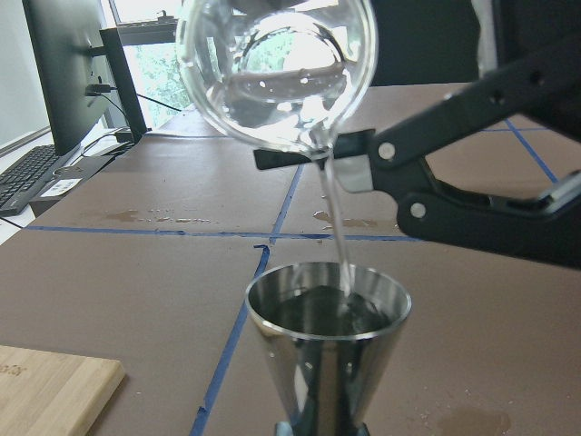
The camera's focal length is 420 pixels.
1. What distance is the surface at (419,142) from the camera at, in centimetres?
15.2 centimetres
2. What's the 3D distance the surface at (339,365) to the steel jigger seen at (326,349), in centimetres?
1.0 centimetres
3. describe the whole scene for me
A dark gripper is tipping a clear container so that liquid pours into a shiny, cone-shaped metal cup. The brown work surface is marked with blue tape lines and has a few wet spots, with part of a wooden board at the lower left. A monitor and a keyboard are at the left, with a bright window behind.
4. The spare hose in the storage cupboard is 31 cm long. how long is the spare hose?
31 cm
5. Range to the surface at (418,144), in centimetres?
15.3 centimetres
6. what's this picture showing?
A robot-style gripper pouring clear liquid from a see-through container into a tapered metal cup on a taped brown table.
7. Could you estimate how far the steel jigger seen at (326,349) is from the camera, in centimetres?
16.2 centimetres
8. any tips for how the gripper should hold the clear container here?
Grip gently, tilt slowly, avoid spilling.
